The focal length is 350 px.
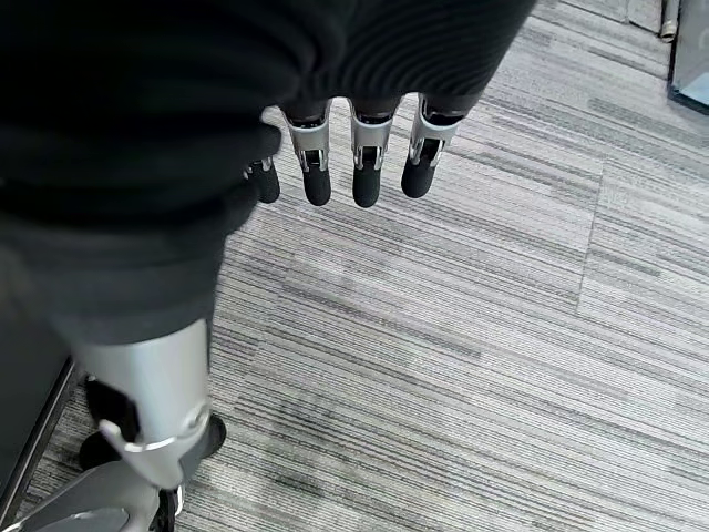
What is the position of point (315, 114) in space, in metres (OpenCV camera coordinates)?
(-0.007, -0.057, 0.117)

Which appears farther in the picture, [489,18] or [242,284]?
[242,284]

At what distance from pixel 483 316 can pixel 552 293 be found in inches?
4.75

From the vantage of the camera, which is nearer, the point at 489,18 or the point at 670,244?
the point at 489,18

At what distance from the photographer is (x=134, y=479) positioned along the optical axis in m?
0.327

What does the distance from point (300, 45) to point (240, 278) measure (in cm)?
52.7

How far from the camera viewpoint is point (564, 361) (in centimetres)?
54.4

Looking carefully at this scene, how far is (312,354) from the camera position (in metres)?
0.540

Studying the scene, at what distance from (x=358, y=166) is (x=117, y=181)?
0.449 feet

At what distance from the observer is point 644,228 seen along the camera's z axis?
0.590m

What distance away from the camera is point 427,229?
58.3 cm

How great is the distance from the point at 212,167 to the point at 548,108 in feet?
2.504

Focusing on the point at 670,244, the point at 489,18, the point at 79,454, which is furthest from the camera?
the point at 670,244

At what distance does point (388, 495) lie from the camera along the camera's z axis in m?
0.503

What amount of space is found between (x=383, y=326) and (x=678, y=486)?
0.497 metres

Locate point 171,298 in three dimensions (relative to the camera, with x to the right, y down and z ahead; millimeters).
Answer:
(-31, 3, 65)

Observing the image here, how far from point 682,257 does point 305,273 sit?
2.082ft

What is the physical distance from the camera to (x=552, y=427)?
0.525 meters

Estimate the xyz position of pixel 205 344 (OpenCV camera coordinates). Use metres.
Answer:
(-0.031, 0.014, 0.081)

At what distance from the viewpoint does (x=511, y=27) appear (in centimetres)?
6.8

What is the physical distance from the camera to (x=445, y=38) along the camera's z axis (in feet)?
0.218

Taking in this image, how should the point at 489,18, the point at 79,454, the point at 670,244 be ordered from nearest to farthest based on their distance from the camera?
the point at 489,18, the point at 79,454, the point at 670,244

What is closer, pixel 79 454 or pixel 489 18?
pixel 489 18
